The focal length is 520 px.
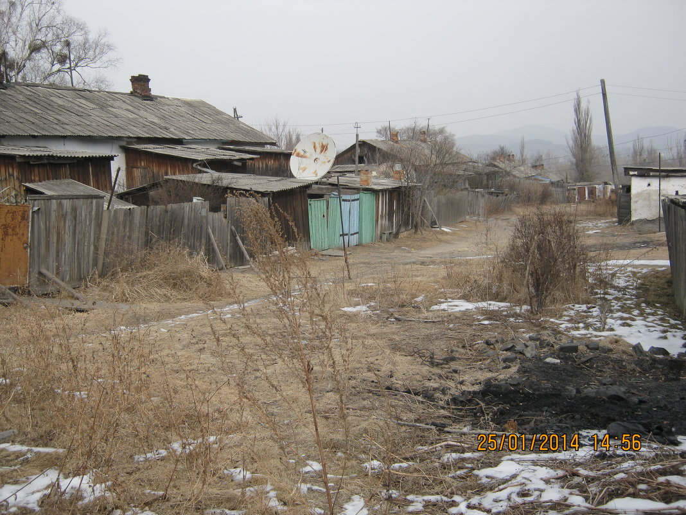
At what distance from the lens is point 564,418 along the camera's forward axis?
12.4 ft

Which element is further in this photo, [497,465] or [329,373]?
[329,373]

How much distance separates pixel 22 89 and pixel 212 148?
7.21 meters

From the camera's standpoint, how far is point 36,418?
386 cm

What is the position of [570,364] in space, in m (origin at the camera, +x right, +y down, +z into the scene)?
(2.20, 1.04, 5.06)

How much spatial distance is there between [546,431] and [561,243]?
444 centimetres

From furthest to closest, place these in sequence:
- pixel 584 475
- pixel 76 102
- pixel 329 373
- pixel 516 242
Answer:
pixel 76 102 → pixel 516 242 → pixel 329 373 → pixel 584 475

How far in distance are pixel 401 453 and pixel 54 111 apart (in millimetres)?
19775

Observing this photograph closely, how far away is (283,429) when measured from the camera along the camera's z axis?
3852 mm

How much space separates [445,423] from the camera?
12.7 ft

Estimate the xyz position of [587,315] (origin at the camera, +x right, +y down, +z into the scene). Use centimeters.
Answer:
(325, 77, 695)

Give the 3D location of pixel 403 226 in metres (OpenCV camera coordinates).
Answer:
(2.62, -1.33, 22.56)

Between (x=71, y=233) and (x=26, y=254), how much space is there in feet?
3.14

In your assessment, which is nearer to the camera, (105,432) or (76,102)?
(105,432)

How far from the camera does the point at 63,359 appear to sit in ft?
13.6

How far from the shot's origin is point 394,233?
21719 millimetres

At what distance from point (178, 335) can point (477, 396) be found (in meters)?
4.00

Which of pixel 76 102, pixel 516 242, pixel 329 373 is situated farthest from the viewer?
pixel 76 102

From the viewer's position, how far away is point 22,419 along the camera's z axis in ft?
12.5

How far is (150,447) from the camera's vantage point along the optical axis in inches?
134

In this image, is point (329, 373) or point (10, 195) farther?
point (10, 195)

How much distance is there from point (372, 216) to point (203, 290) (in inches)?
464

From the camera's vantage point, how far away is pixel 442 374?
197 inches
